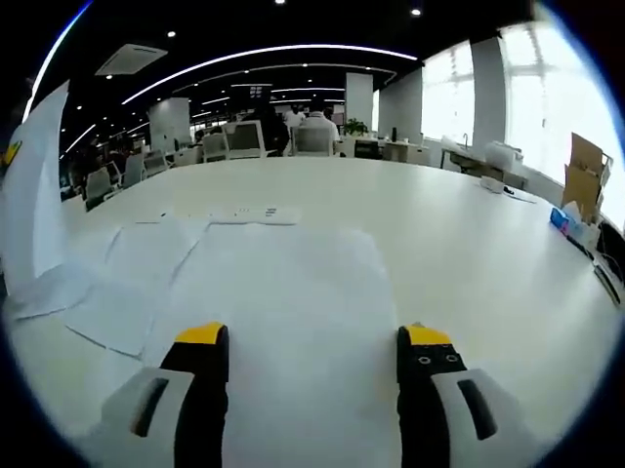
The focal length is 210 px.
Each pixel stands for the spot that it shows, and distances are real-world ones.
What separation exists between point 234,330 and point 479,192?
67.8 centimetres

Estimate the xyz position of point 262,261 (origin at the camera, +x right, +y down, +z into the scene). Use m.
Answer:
(-0.047, 0.023, 0.185)

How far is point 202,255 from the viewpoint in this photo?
191mm

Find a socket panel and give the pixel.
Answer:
[249,212]

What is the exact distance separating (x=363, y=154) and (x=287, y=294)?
324.1 centimetres

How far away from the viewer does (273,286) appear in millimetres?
158

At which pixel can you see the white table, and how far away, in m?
(469, 244), 0.210 m

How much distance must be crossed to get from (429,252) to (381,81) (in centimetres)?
655.8

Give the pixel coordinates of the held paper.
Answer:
[34, 195]

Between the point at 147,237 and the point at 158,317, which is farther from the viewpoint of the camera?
the point at 147,237

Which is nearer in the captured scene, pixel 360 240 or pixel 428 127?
pixel 360 240

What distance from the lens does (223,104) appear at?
4.787 metres

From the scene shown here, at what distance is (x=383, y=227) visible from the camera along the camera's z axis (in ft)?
0.810

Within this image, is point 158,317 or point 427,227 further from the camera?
point 427,227

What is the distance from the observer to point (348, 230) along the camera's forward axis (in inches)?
9.41

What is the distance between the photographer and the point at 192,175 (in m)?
0.575

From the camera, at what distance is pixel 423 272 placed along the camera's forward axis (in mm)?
169

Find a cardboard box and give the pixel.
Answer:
[583, 171]

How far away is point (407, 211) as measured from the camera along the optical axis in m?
0.298

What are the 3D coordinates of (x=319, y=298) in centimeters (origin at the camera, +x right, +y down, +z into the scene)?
(0.5, 4.5, 14.6)

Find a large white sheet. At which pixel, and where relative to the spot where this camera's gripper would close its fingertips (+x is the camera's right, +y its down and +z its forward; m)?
[283, 292], offset (-0.034, -0.013, 0.024)

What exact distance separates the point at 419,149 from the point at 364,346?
315.7 centimetres
